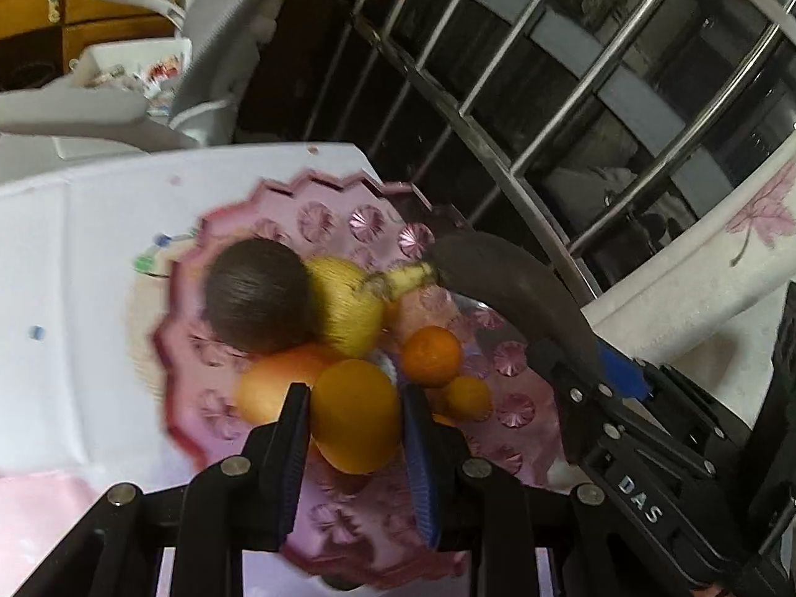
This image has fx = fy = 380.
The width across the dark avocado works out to 1.9 inches.
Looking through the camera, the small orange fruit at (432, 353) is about 10.1 inches away.
